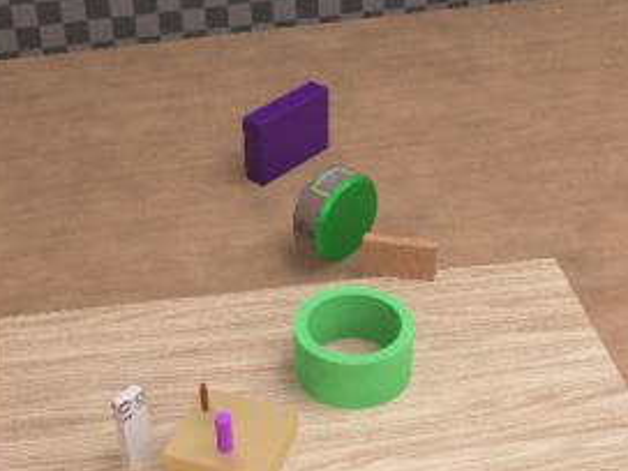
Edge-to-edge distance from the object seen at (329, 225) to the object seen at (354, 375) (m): 0.078
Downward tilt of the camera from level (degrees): 35
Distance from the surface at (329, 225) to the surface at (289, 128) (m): 0.180
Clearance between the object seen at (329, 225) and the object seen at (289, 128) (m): 0.112
